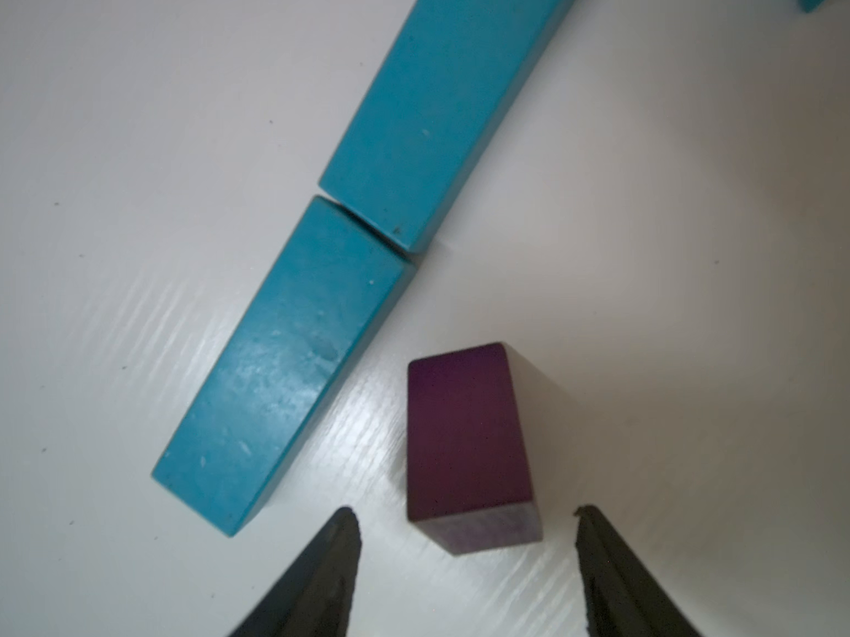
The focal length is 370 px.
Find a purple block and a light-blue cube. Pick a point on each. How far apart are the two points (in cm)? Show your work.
Purple block: pixel (470, 495), depth ≈ 8.4 cm
Light-blue cube: pixel (338, 279), depth ≈ 9.9 cm
Gap in the image plane ≈ 5.9 cm
Depth gap = 9.9 - 8.4 = 1.5 cm
Straight-line distance = √(gap in the image plane² + depth gap²) = √(5.9² + 1.5²) = 6.1 cm
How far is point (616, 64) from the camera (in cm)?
10.0
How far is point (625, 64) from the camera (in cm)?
10.0
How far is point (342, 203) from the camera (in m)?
0.097
